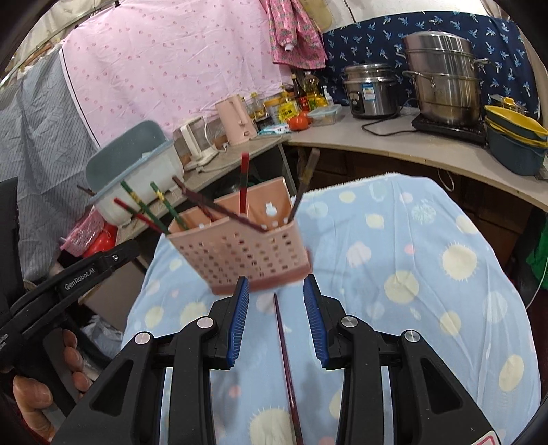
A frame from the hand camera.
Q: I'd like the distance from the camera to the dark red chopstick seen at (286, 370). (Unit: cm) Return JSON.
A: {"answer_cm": 22.3}
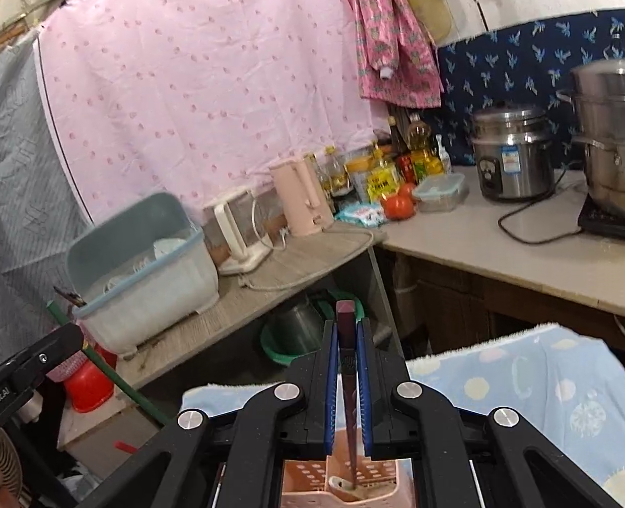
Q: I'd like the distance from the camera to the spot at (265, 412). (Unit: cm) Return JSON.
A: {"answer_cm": 6.9}
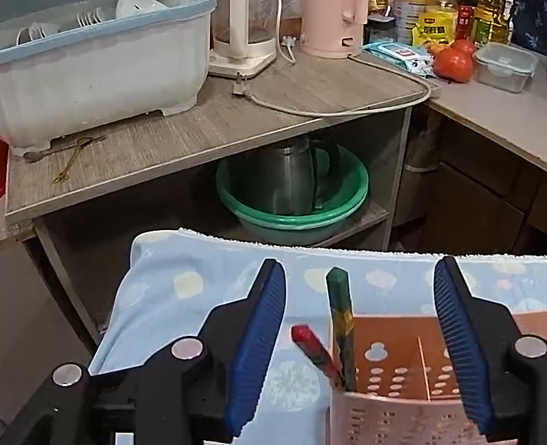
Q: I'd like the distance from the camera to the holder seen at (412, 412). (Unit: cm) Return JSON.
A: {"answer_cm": 22.8}
